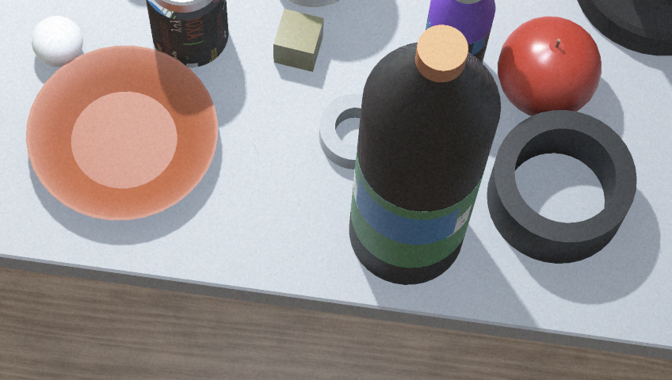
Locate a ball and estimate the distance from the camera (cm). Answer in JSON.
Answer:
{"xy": [57, 41], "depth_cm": 124.9}

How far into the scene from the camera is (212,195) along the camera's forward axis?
1246mm

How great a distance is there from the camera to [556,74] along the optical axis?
1216mm

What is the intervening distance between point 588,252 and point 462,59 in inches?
12.72

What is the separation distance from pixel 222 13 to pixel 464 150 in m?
0.303

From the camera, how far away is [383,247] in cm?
116.3

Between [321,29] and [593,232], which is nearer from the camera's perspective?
[593,232]

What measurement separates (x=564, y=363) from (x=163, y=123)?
0.743 metres

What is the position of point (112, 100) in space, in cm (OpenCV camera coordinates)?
(-17.5, -7.0, 126.9)

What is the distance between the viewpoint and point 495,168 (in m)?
1.209

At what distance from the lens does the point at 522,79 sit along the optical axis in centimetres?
122.4

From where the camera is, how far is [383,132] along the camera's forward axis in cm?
100.6

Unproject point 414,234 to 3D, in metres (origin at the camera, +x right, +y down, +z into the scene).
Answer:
(0.054, 0.031, 1.121)

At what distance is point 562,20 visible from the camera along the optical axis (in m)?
1.237

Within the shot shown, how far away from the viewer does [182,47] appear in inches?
49.10

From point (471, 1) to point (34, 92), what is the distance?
35.7cm
